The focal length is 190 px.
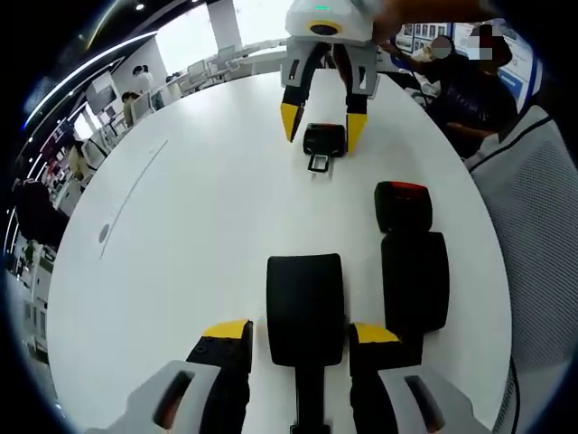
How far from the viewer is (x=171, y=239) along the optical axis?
185 millimetres

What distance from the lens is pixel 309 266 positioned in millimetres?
126

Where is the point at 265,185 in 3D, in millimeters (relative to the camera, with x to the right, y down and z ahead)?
(-35, -49, 206)

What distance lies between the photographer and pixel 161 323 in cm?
13.9

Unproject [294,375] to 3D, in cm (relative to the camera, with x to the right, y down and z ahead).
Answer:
(-0.2, 10.9, 11.4)

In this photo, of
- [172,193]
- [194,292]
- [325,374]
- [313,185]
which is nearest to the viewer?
[325,374]

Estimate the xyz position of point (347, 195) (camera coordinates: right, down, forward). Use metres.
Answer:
(0.050, -0.036, 0.189)

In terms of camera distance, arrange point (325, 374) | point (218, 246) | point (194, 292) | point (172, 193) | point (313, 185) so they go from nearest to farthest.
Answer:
point (325, 374) < point (194, 292) < point (218, 246) < point (313, 185) < point (172, 193)

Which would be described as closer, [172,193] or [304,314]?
[304,314]

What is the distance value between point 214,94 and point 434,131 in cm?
57.9

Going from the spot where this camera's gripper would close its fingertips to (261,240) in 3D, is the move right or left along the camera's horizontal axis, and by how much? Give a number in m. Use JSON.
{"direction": "left", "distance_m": 0.037}

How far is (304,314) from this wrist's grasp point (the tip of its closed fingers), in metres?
0.007

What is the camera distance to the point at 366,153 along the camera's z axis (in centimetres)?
22.0

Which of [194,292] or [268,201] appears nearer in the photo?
[194,292]

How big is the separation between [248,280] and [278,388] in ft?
0.309

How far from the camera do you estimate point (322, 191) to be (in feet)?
0.637

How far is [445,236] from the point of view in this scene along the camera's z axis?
155 mm

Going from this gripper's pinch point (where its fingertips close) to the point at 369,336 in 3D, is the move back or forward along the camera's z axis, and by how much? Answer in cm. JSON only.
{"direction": "back", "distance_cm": 3.3}

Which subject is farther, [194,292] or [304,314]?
[194,292]

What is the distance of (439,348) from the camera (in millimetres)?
106

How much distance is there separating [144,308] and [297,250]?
180mm

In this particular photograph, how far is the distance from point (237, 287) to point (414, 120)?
38.3cm

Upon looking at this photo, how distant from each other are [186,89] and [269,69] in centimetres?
224.2

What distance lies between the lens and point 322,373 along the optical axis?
0.356 ft

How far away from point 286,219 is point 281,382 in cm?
14.5

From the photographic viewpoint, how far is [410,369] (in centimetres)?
5.0

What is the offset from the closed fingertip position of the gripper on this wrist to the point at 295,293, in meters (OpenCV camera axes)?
(-0.005, -0.018, 0.004)
